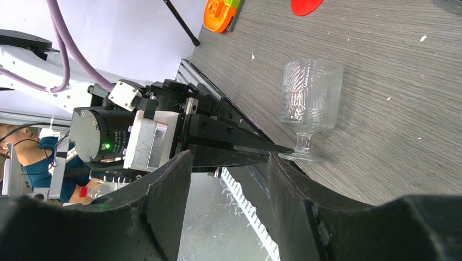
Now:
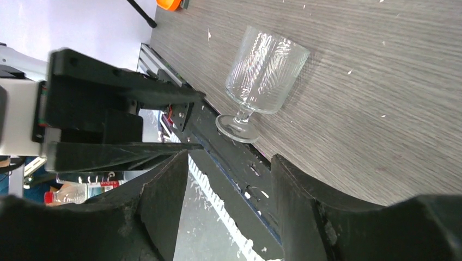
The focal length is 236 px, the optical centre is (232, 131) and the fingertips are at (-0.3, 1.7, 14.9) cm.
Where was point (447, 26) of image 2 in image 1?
out of view
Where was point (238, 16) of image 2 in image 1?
[284, 43]
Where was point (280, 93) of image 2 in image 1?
[322, 112]
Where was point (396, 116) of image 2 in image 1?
[431, 139]
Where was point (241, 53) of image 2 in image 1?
[287, 78]
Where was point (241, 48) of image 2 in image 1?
[286, 72]
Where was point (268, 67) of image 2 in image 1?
[311, 89]
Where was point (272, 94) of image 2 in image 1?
[315, 112]
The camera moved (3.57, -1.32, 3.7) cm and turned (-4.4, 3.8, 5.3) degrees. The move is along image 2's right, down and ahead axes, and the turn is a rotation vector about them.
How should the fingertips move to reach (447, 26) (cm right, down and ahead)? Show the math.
Same point in image 1: out of view, so can't triangulate
Depth ≈ 15.9 cm
Right of the camera = (x − centre x) × depth ÷ focal length = (447 − 232) × 15.9 ÷ 236 = 14.5 cm
Down from the camera = (y − centre y) × depth ÷ focal length = (26 − 131) × 15.9 ÷ 236 = -7.1 cm
Offset = (right, down, depth) − fingertips = (14.5, -7.1, 15.9) − (-0.3, 1.7, 14.9) = (14.8, -8.8, 1.0) cm
Is that point where the fingertips would close? no
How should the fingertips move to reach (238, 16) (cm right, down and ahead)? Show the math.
Same point in image 1: (284, 43)
Lens distortion: small
Corrected for the turn = (284, 43) rotated by (4.4, -3.8, -5.3) degrees = (260, 19)
Disparity in x = 260 − 238 = 22 px
Pixels from centre = 260 − 232 = 28 px
Depth = (focal length × move right − pixels from centre × move ahead) ÷ disparity = (236 × 3.57 − 28 × 3.7) ÷ 22 = (842.52 − 103.6) ÷ 22 = 738.92 ÷ 22 = 33.6 cm
Right of the camera = (x − centre x) × depth ÷ focal length = (238 − 232) × 33.6 ÷ 236 = 0.9 cm
Down from the camera = (y − centre y) × depth ÷ focal length = (16 − 131) × 33.6 ÷ 236 = -16.4 cm
Offset = (right, down, depth) − fingertips = (0.9, -16.4, 33.6) − (-0.3, 1.7, 14.9) = (1.2, -18.1, 18.7) cm
Is that point where the fingertips would close? no
